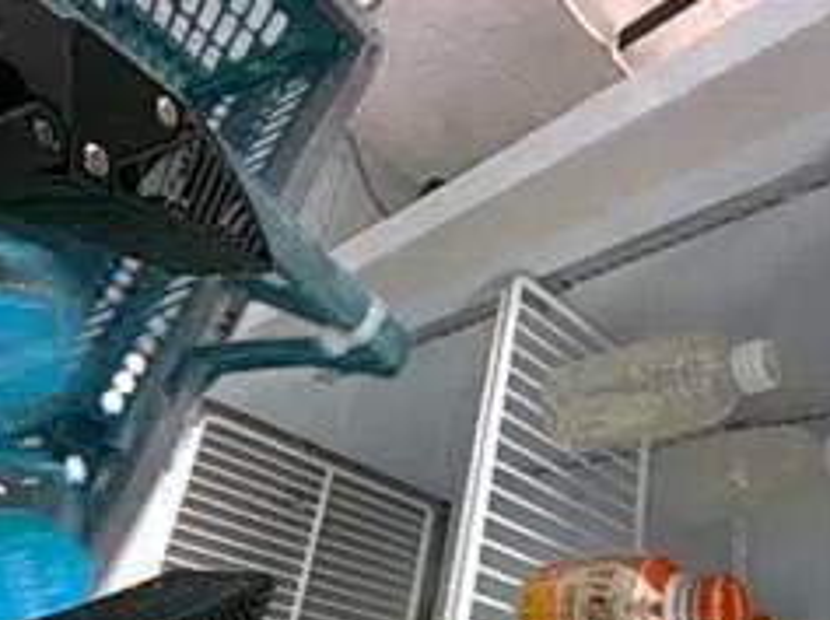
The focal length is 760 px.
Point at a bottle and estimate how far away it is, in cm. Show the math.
Position in the image: (621, 614)
Opposite edges: (523, 612), (744, 612)
Apparent size = 744 - 523 = 221 px
True size: about 12.7 cm
Distance = focal length * true size / apparent size = 760 * 12.7 / 221 = 43.7 cm
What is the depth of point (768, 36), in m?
0.35
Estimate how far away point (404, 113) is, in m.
1.40
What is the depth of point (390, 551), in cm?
94.1
